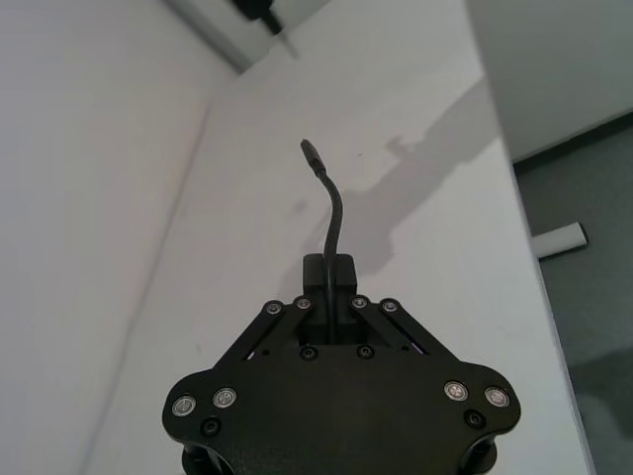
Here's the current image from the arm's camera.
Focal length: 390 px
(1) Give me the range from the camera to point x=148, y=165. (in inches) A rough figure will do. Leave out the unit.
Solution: 29
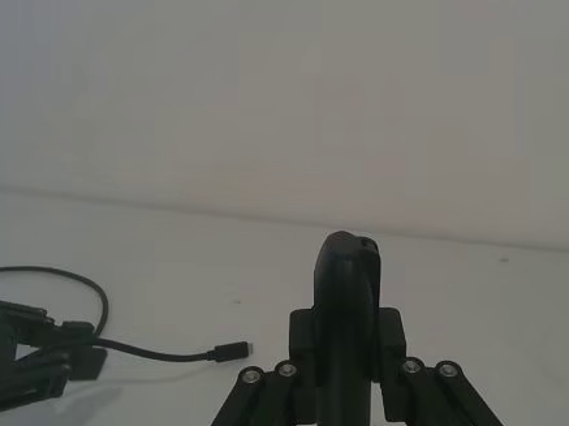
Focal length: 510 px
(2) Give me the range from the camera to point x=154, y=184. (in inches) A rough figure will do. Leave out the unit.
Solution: 26
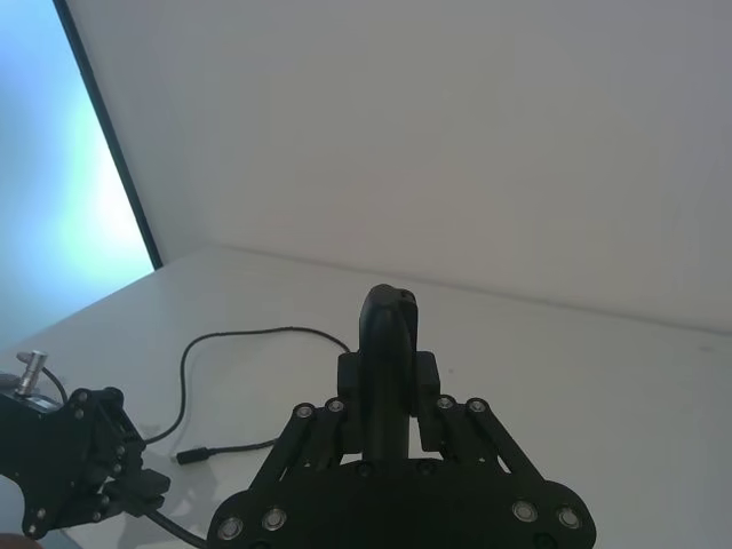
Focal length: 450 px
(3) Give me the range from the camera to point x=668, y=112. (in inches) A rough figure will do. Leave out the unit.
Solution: 17
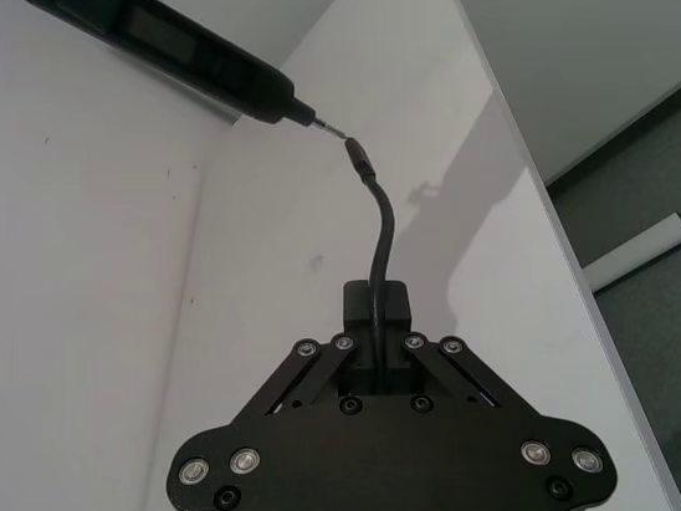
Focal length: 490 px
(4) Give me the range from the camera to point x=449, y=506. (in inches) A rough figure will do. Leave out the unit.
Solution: 4
